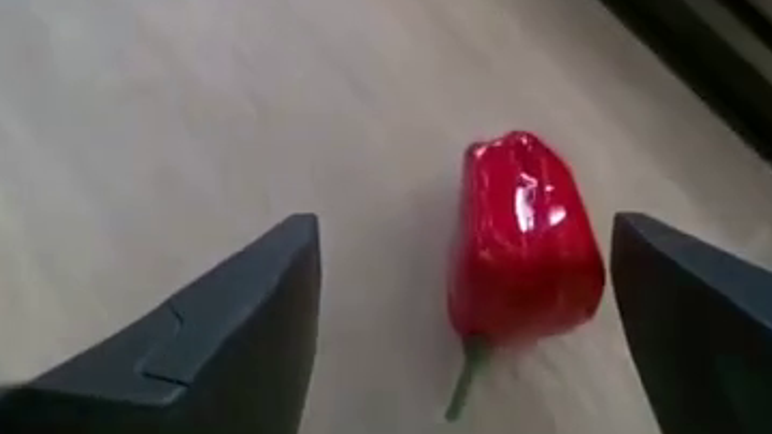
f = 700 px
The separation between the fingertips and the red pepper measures 1.1 centimeters.
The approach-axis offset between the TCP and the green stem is 0.8 centimeters.
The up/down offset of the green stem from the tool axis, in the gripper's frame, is 2.7 centimeters down.
